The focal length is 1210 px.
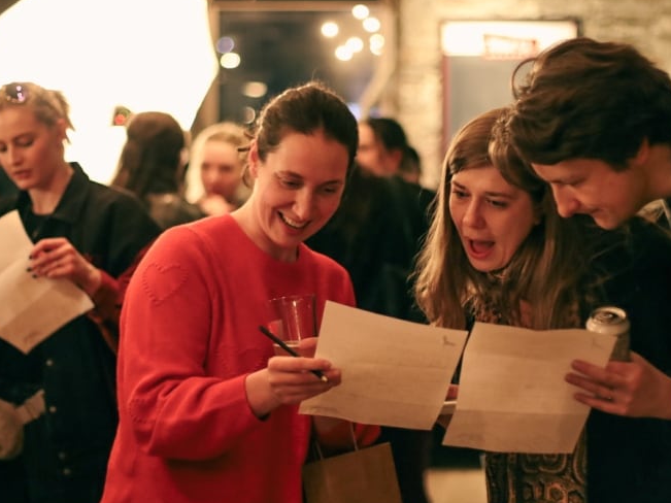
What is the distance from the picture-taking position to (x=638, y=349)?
208cm

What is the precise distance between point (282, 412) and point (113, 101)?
8.26ft

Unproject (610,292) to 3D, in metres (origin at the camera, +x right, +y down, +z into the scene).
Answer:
(0.48, 0.07, 2.11)

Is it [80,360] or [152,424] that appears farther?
[80,360]

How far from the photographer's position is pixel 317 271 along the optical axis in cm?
227

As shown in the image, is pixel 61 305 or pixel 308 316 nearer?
pixel 308 316

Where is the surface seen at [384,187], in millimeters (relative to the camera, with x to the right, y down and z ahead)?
(185, -241, 4515)

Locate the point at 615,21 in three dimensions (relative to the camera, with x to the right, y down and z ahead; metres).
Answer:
(1.89, -1.55, 8.11)

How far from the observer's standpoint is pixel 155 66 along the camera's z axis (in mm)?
4524

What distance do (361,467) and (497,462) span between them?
27cm

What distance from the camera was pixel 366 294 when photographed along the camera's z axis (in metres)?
4.38

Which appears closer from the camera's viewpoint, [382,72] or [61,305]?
[61,305]

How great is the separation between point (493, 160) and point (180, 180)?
2.35 meters

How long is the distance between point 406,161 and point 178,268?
3.51 m

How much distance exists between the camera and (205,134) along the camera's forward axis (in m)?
5.26

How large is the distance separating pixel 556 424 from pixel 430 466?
5.22m

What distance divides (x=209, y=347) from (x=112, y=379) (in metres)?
1.20

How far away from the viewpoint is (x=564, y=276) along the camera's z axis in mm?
2142

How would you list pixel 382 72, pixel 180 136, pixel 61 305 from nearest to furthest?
pixel 61 305 → pixel 180 136 → pixel 382 72

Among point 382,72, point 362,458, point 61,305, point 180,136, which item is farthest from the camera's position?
point 382,72

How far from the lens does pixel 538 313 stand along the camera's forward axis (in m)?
2.18

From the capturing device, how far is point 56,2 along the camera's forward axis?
436cm

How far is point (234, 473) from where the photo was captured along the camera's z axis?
6.73 ft
